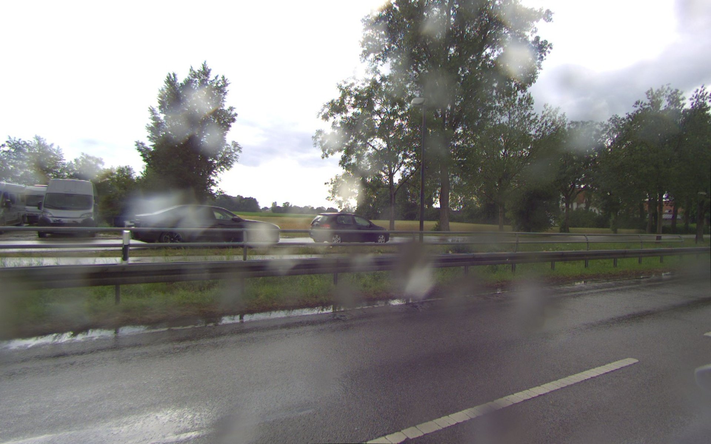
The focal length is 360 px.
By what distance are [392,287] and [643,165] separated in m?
32.1

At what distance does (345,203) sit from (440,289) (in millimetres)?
19605

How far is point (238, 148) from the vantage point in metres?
32.2

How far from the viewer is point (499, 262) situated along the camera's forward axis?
1195cm

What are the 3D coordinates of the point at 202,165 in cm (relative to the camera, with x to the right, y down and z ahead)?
(-1236, -451, 2882)

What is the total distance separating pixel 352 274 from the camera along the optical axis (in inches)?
356

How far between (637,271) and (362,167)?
16027 mm

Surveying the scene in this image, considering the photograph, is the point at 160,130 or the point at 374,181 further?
the point at 160,130

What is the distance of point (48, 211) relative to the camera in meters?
16.4

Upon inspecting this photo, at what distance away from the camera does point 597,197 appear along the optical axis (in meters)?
53.9

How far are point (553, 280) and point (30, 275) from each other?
11606 millimetres

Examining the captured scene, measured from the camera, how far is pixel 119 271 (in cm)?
568

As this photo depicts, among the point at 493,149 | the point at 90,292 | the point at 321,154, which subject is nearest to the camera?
the point at 90,292

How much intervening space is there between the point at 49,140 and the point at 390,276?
6081cm

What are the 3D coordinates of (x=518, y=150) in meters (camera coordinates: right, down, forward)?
(16.61, -7.41, 37.70)

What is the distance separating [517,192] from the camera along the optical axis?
3737 centimetres

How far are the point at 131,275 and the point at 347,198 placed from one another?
22.0m

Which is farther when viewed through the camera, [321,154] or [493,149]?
[493,149]

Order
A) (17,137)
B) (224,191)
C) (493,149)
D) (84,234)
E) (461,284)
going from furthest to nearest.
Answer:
(17,137) > (493,149) > (224,191) > (84,234) > (461,284)

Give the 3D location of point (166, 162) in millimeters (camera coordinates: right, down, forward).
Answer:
(-14373, -4426, 27250)

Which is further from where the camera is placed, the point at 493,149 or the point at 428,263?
the point at 493,149

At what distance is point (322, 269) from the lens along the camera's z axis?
7453 millimetres

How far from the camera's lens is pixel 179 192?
30.2 m
